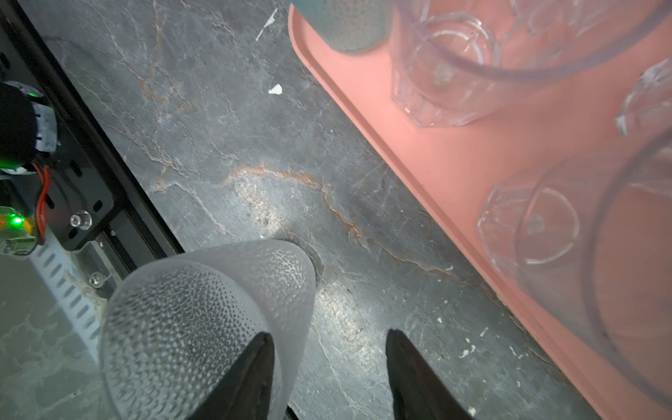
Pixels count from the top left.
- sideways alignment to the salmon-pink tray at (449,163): 81 millimetres to the right
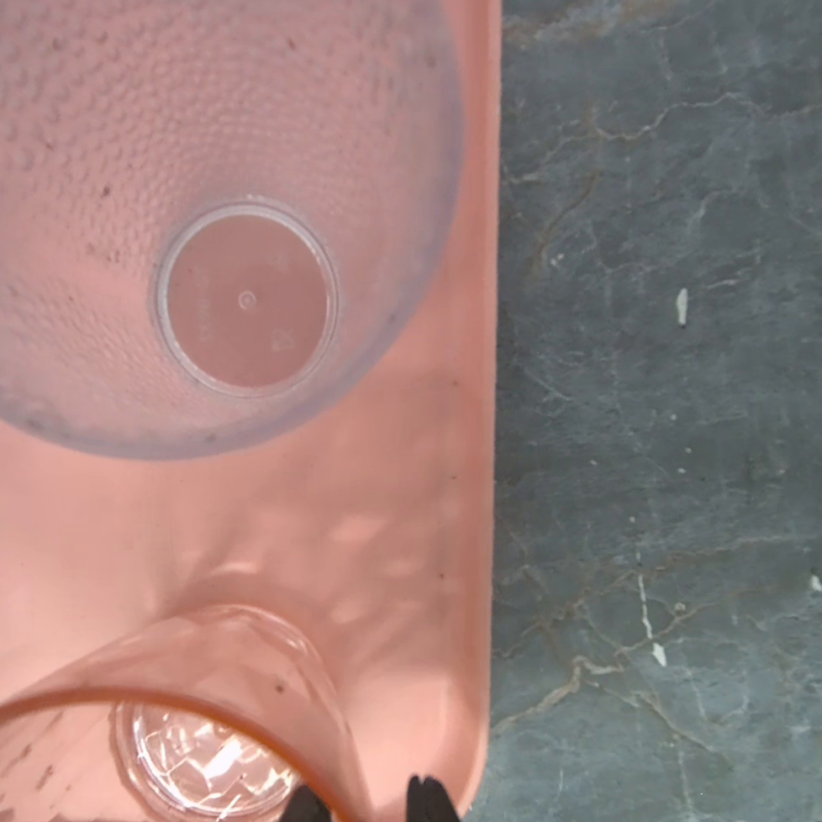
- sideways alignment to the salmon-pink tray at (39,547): 82 millimetres to the left
